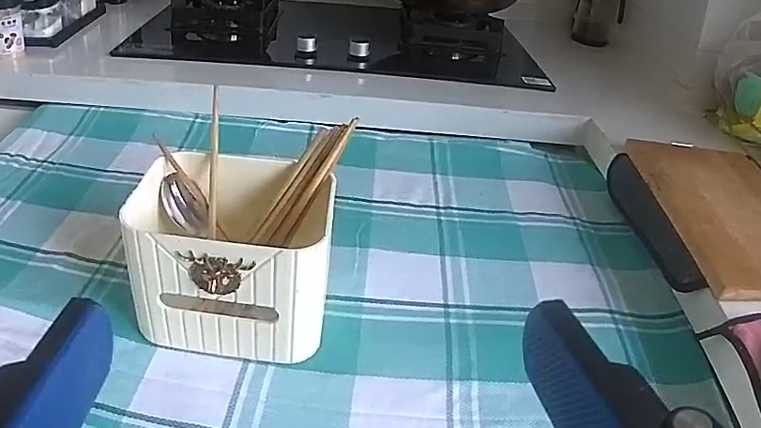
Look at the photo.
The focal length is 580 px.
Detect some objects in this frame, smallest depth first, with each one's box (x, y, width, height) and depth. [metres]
1. cream utensil holder: [119, 151, 217, 212]; 0.430 m
2. metal spoon: [159, 174, 49, 63]; 0.507 m

